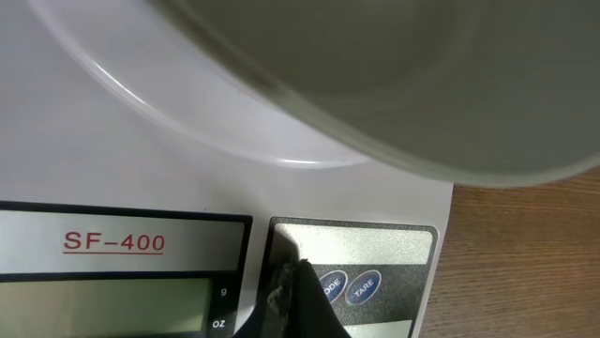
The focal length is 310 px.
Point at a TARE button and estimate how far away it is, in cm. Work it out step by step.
Position in the image: (364, 284)
Endpoints: (348, 303), (379, 272)
Size in the image = √((379 - 348)² + (303 - 272)²) = 44 px
Physical size ≈ 1.6 cm
Depth = focal length · physical size / size in the image = 310 · 1.6 / 44 = 11.3 cm
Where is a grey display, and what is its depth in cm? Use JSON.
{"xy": [103, 308], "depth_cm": 8.0}
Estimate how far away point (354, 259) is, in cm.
10.7
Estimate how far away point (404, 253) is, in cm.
11.4
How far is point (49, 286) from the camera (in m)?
0.075
